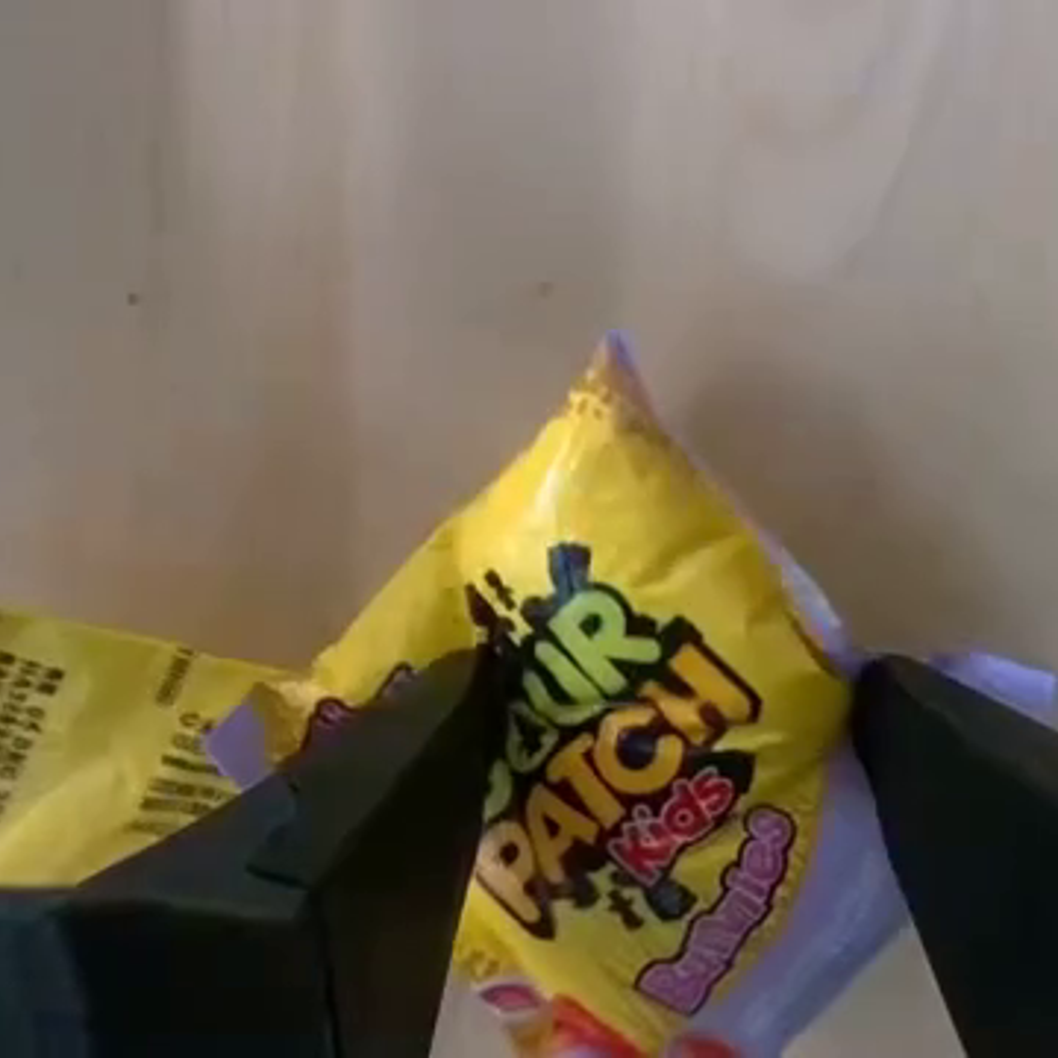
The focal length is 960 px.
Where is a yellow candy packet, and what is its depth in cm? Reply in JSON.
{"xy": [683, 909], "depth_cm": 10.1}
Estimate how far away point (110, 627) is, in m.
0.11
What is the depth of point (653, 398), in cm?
10.8
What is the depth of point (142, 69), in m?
0.10
